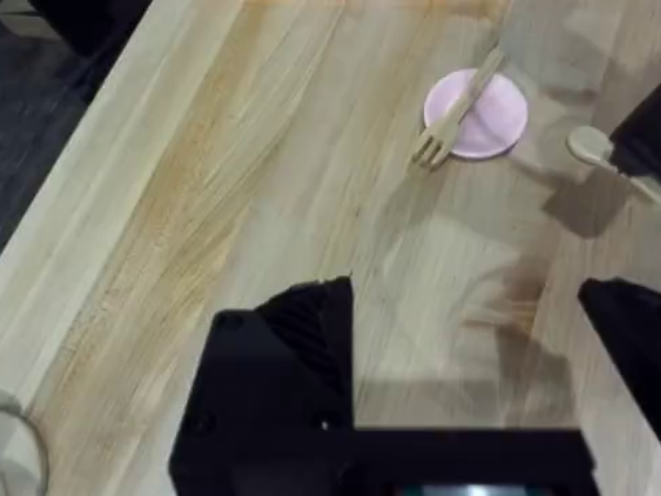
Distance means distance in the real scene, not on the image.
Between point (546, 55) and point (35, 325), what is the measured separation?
459 mm

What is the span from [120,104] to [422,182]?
27.3 cm

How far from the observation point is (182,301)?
383mm

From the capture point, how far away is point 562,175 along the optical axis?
14.69 inches

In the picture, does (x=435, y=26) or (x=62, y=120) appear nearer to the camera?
(x=435, y=26)

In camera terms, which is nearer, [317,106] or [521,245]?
[521,245]

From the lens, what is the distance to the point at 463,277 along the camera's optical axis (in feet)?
1.178

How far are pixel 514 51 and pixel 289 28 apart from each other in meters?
0.196

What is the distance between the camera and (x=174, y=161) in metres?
0.424

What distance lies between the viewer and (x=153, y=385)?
36.6 centimetres

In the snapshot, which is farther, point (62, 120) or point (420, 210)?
point (62, 120)

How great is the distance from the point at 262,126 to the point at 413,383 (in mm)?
240

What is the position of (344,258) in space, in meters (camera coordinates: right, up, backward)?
(0.011, -0.008, -0.376)

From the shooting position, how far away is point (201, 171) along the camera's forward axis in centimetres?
41.8

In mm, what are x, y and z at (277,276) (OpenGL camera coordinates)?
(-39, -21, -379)

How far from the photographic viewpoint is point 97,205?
420mm

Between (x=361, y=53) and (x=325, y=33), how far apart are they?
39 mm

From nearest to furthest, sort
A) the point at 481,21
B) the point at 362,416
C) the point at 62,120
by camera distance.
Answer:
the point at 362,416, the point at 481,21, the point at 62,120

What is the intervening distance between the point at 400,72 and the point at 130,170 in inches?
9.46

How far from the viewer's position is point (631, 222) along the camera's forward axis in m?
0.355

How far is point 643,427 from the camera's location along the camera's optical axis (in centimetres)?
31.2

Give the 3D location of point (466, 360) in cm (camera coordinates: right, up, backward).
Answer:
(9.4, -7.7, -34.1)

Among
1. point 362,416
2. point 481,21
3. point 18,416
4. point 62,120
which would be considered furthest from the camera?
point 62,120
